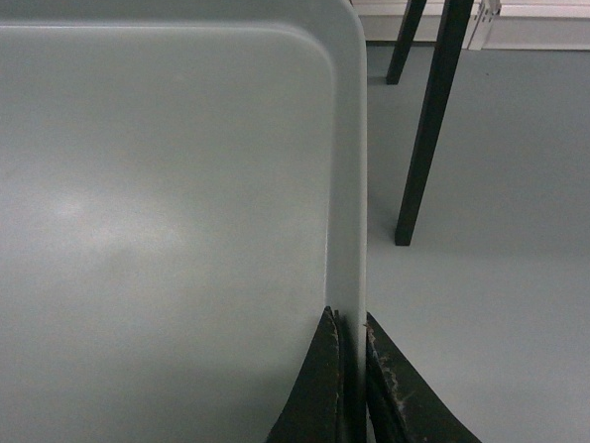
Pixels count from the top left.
What's the depth to pixel [52, 234]?

0.114 m

Please tell me the depth of pixel [364, 318] as seen from the camera.

0.087 m

Could you check which is nearer to the camera, pixel [487, 15] or pixel [187, 341]?

Pixel [187, 341]

